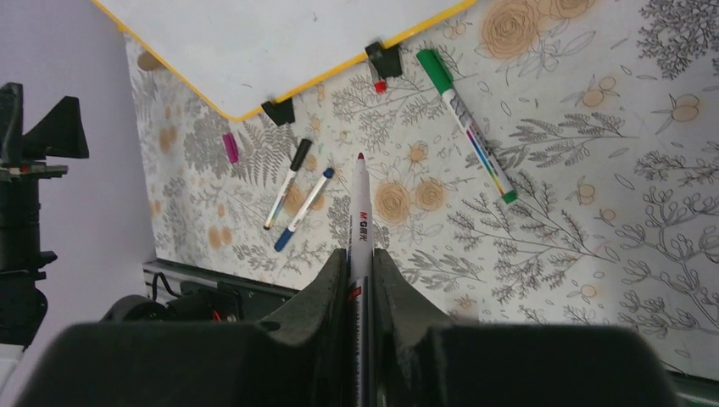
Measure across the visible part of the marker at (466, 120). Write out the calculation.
Physical span: about 13.9 cm
Edge pixels: (423, 49), (514, 199)
Apparent span = sqrt((514 - 423)^2 + (199 - 49)^2) = 175 px
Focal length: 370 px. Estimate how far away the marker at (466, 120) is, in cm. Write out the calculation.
Distance from the camera = focal length * physical span / apparent span = 370 * 13.9 / 175 = 29.4 cm
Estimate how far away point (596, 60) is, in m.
0.230
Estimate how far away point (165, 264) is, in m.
0.745
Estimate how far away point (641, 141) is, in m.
0.221
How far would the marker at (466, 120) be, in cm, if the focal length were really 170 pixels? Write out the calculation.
Distance from the camera = focal length * physical span / apparent span = 170 * 13.9 / 175 = 13.5 cm
